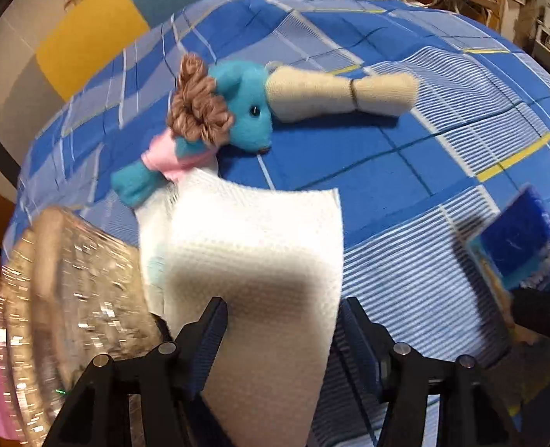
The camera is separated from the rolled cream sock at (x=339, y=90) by 14 cm.
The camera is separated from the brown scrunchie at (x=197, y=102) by 12 cm.
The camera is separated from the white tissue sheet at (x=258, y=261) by 12 cm.
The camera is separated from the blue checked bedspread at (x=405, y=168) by 14 cm.
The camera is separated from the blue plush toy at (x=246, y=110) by 15 cm.
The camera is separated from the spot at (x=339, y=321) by 12 cm.
